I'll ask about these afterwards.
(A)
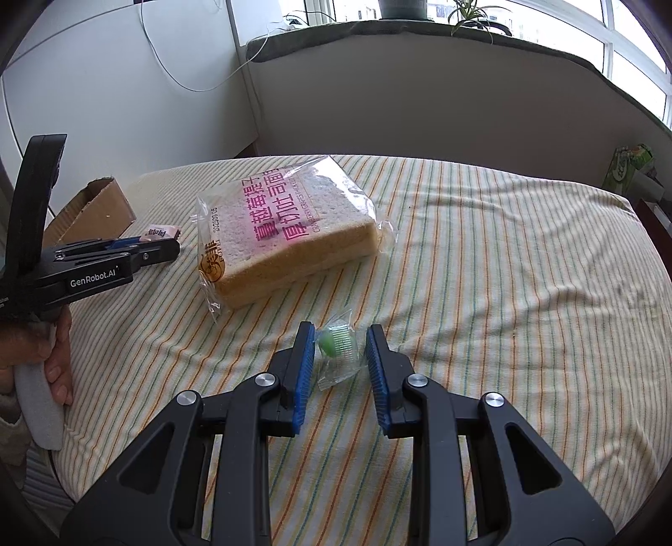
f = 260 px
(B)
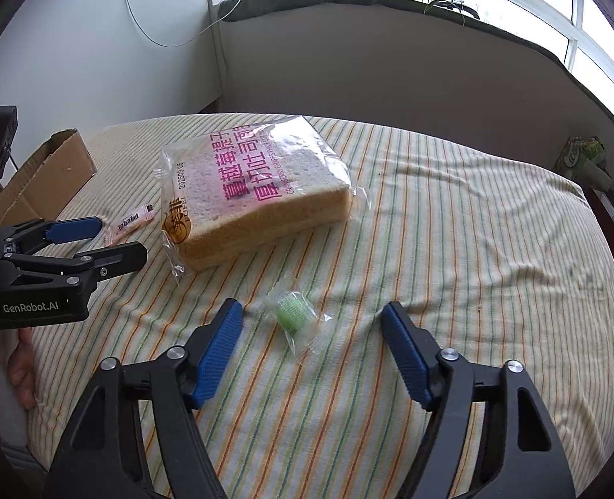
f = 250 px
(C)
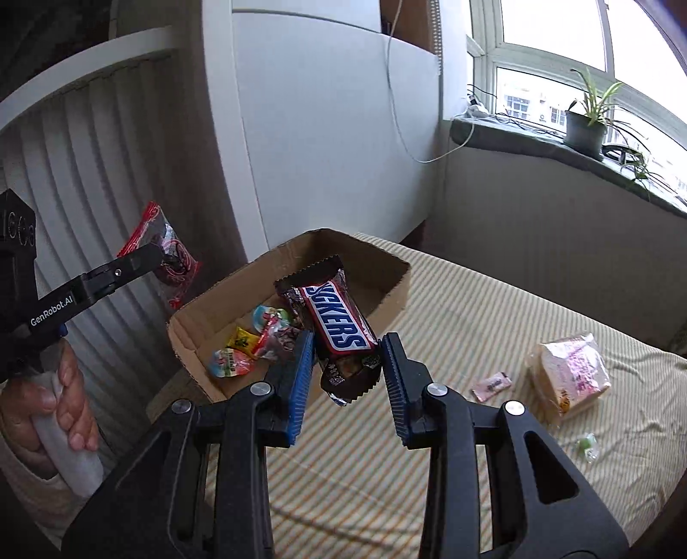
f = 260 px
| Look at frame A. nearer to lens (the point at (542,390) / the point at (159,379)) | the point at (542,390) |
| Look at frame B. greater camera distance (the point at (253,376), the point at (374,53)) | the point at (374,53) |
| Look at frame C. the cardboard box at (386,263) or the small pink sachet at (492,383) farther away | the cardboard box |
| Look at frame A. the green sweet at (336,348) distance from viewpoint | 11.7 cm |
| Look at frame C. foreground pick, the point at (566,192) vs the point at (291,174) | the point at (291,174) |
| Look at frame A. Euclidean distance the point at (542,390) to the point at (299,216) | 16.8 cm |
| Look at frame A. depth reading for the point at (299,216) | 14.8 cm |
